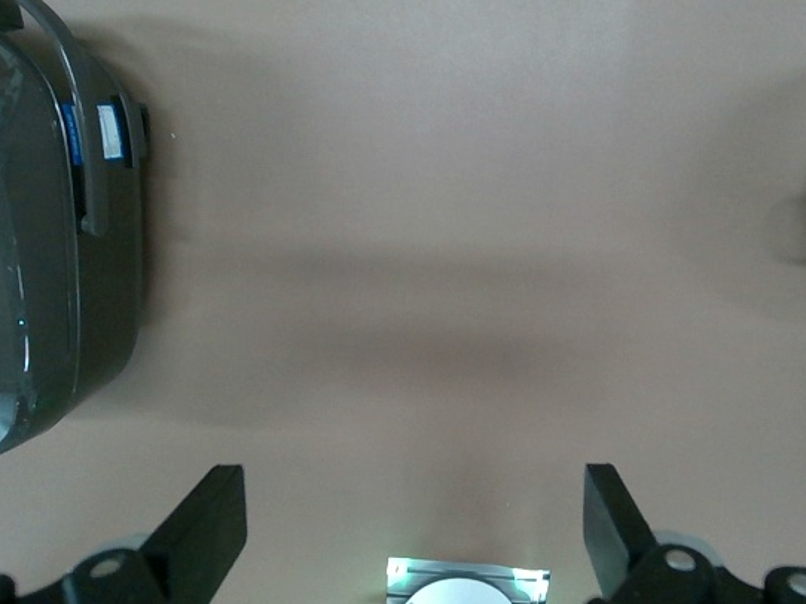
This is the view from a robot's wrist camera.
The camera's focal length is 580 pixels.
For alignment with the large black cooker at column 37, row 229, is a rightward move of the end effector required?
No
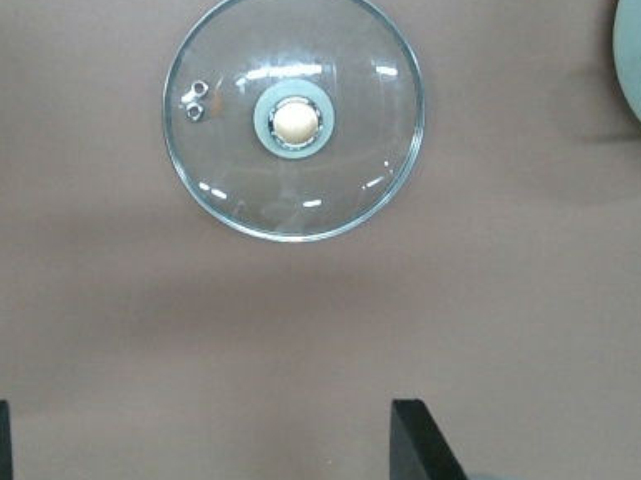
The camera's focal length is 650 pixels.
For alignment with the lid at column 293, row 110, is a rightward move of the end effector required?
Yes
